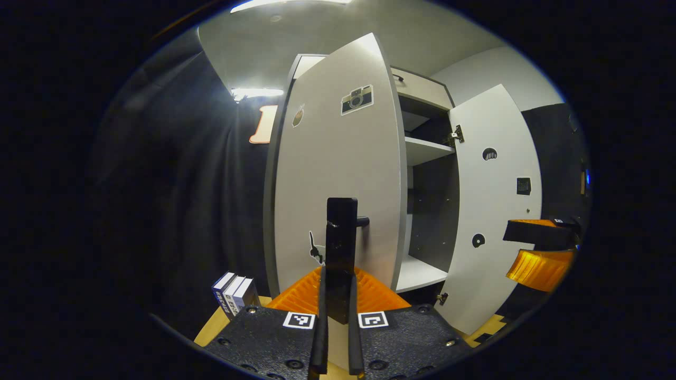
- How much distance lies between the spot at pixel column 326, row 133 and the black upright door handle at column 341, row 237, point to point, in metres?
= 0.15
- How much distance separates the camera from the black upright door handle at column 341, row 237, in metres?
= 0.12
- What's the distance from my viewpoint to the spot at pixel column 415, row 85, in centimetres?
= 39
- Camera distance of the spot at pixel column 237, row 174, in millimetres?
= 832
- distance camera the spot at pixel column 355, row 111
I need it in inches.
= 7
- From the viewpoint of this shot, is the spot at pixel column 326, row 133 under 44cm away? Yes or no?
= yes
